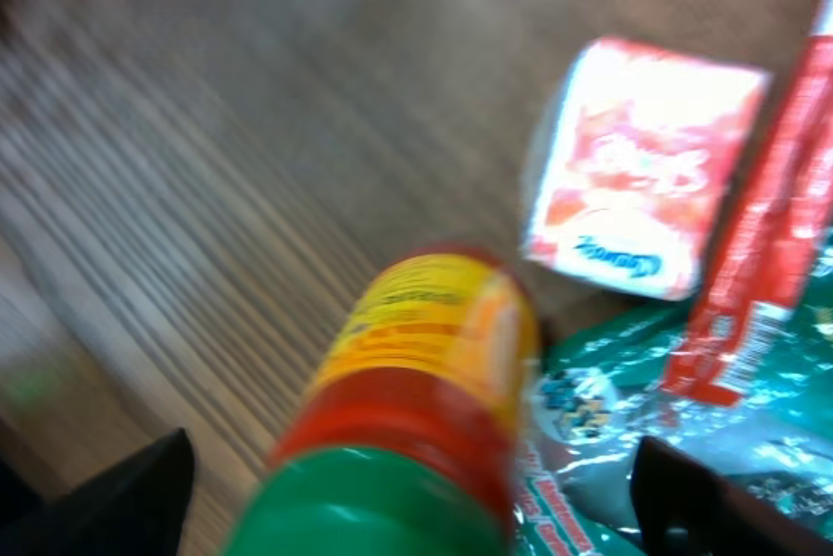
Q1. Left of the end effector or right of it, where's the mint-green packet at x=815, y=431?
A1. My answer: right.

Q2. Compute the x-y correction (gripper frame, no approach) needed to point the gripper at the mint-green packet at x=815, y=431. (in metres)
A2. Go 0.146 metres right and 0.054 metres down.

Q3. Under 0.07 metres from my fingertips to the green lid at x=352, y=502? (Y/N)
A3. Y

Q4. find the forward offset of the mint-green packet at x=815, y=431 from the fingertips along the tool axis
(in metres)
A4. About 0.069 metres along the axis.

